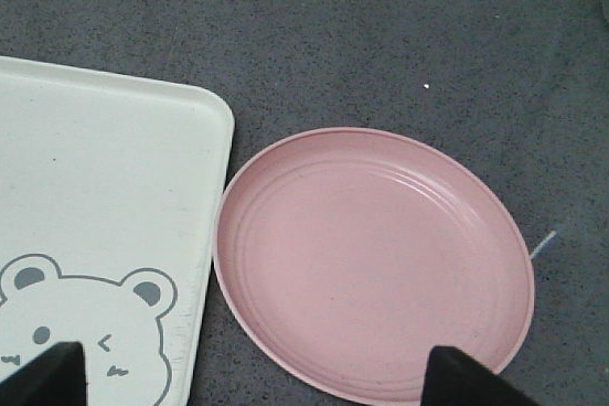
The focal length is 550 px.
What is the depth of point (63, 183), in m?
0.366
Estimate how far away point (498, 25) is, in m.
0.531
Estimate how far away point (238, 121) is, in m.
0.420
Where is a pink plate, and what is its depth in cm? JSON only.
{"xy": [365, 253], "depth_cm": 36.3}
